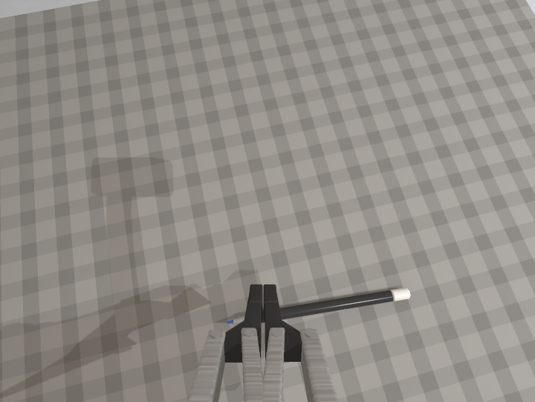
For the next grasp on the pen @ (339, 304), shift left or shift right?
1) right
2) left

1

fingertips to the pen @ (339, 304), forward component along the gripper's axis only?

0.9 centimetres

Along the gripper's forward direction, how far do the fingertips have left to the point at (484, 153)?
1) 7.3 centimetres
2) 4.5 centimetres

1

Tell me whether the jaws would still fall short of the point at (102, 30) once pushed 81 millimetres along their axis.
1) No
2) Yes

2

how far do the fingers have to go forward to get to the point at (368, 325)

0.7 centimetres

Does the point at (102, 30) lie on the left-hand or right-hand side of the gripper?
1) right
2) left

2

